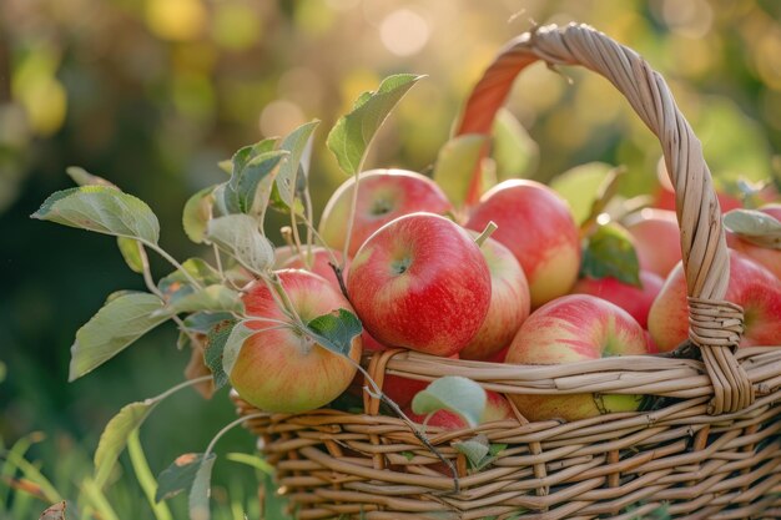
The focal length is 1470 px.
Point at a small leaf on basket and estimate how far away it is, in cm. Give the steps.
Pixel: (101, 212)
Endpoints: (44, 202), (159, 223)
Size in pixels = sqrt((159 - 44)^2 + (223 - 202)^2) = 117 px
Physical size ≈ 5.8 cm
Depth = focal length * physical size / size in pixels = 1470 * 5.8 / 117 = 72.9 cm
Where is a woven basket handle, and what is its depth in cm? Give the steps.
Pixel: (680, 170)
Endpoints: (542, 28), (751, 402)
Size in pixels = sqrt((751 - 542)^2 + (402 - 28)^2) = 428 px
Physical size ≈ 22.7 cm
Depth = focal length * physical size / size in pixels = 1470 * 22.7 / 428 = 78.0 cm
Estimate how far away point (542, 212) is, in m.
0.901
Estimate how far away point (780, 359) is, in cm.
79.1
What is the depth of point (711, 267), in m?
0.767
